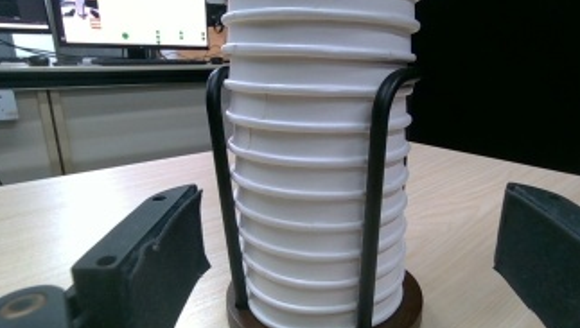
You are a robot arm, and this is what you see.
In camera coordinates, point (x=388, y=58) has a depth of one hundred forty-nine millimetres.
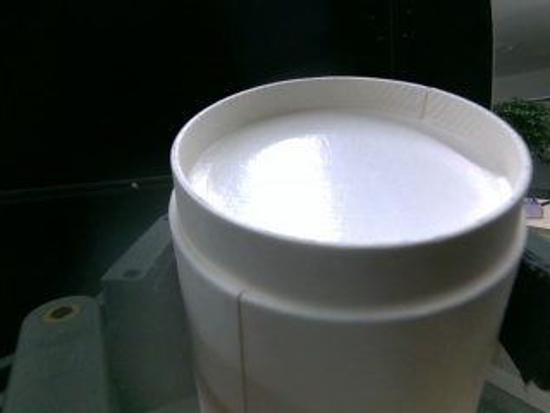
In camera coordinates, point (x=533, y=49) has a depth of four thousand two hundred seventy-three millimetres.
